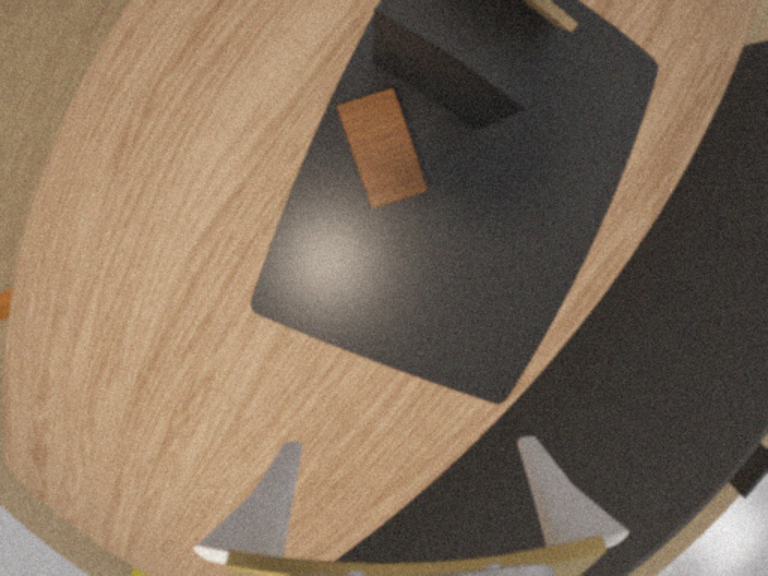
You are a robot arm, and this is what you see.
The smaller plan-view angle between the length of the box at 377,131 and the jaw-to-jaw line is 72 deg.
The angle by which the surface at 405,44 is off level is 90 deg.
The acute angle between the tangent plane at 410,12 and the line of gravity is 90 deg.
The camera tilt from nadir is 17 deg.
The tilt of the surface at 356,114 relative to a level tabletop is 0 deg.
